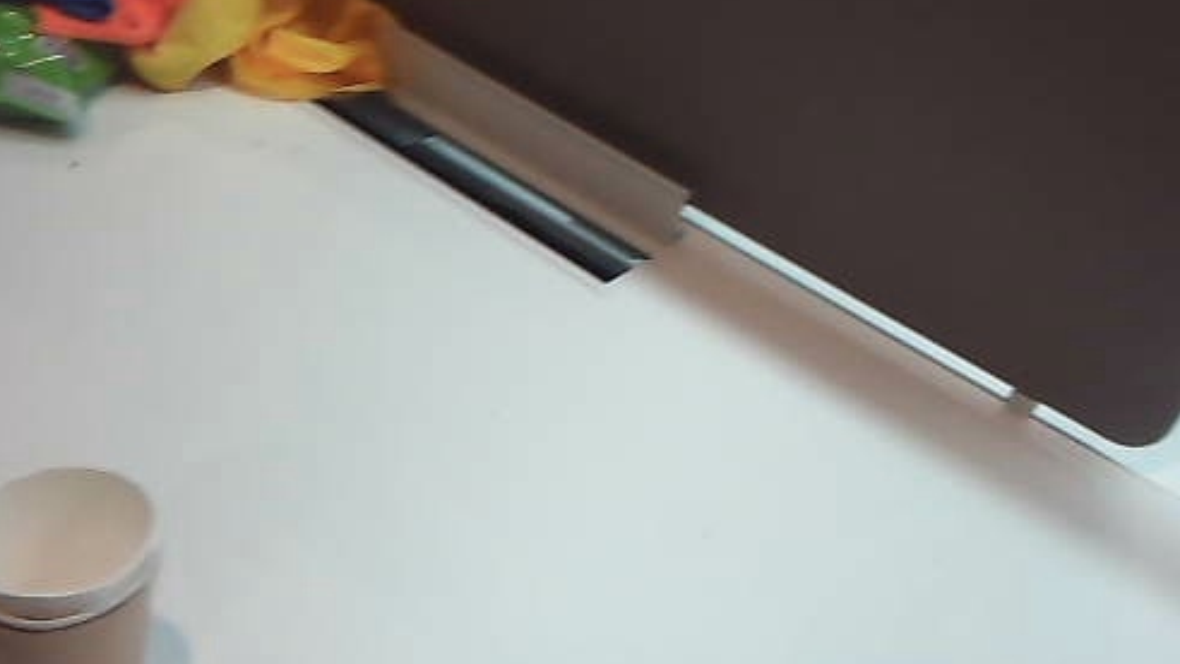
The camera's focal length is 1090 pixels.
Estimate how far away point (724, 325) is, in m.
0.872
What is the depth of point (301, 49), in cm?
98.8
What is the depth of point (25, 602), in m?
0.424
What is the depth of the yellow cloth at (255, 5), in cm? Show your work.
Physical size ≈ 18.4 cm
Edge pixels: (182, 1), (389, 15)
Size in the image = √((389 - 182)² + (15 - 1)²) = 207 px
Depth = focal length · physical size / size in the image = 1090 · 18.4 / 207 = 96.9 cm
